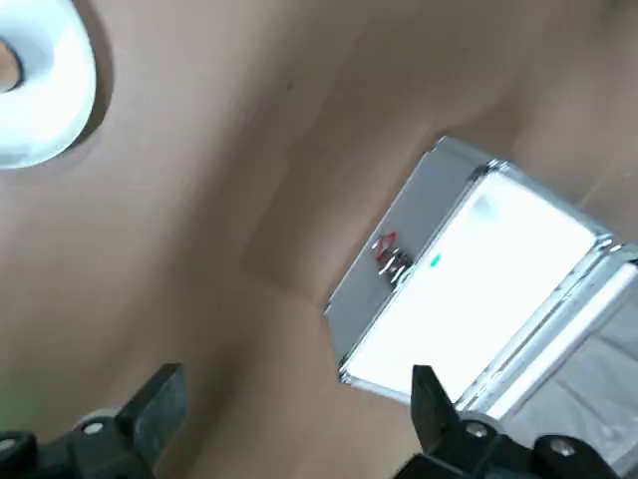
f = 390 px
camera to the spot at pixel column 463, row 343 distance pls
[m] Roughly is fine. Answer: It's 0.41 m away.
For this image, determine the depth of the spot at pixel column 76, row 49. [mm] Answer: Depth: 324 mm.
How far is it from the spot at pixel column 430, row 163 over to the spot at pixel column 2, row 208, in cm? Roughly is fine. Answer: It's about 43 cm.
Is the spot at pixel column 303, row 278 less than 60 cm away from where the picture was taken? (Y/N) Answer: Y
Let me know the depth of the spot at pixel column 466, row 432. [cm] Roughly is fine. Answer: Somewhere near 9 cm.
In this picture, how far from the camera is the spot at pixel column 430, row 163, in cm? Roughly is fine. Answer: Roughly 39 cm.
